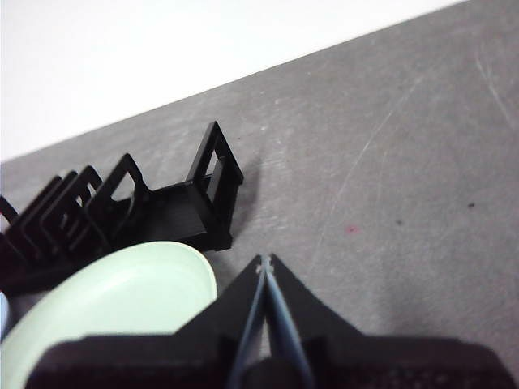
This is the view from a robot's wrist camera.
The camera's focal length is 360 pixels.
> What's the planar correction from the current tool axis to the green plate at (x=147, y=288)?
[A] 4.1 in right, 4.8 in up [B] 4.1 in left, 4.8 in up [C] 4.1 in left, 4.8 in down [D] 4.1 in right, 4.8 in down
C
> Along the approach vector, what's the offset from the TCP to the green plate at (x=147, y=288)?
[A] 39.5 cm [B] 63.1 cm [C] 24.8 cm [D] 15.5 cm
D
